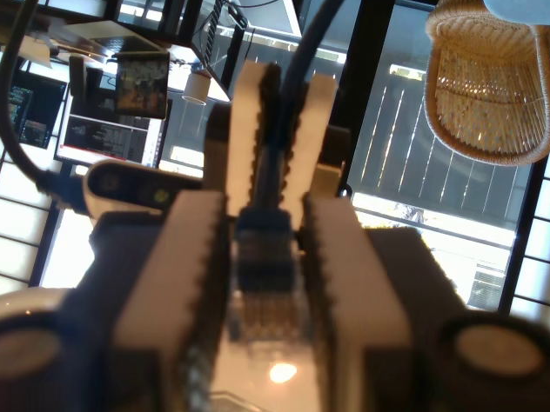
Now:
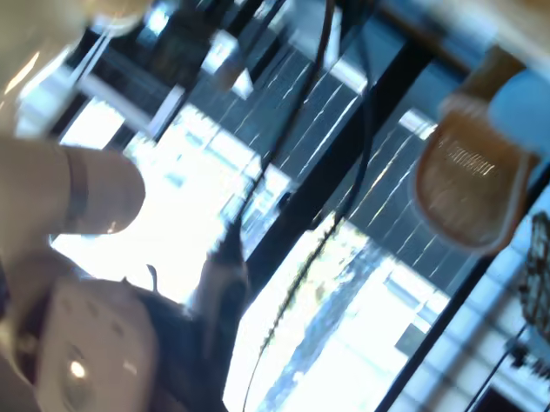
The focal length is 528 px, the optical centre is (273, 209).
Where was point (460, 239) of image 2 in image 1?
[502, 155]
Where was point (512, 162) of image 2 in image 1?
[523, 55]
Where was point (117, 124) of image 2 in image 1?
hidden
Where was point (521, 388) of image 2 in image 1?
out of view
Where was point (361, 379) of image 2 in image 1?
hidden
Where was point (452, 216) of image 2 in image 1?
[484, 136]
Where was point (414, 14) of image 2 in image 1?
out of view
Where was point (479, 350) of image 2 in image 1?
out of view
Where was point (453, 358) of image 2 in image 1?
[546, 280]
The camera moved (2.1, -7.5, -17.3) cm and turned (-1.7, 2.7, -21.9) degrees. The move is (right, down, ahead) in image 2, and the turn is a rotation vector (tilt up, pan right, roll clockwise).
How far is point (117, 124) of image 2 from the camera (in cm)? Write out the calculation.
Match in image 1: hidden, so can't triangulate
Depth by eye ≈ 239.3 cm
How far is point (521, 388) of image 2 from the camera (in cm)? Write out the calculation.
Match in image 1: out of view, so can't triangulate
Depth by eye ≈ 235.8 cm
